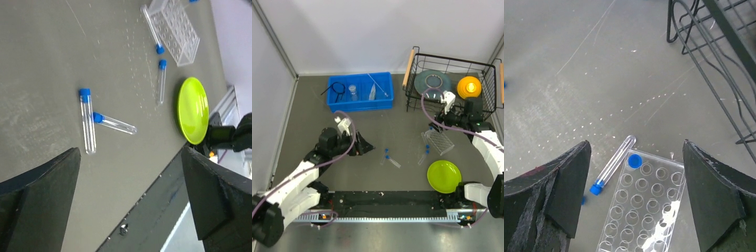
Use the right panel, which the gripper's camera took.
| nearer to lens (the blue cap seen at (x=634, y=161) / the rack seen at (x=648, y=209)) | The blue cap. |
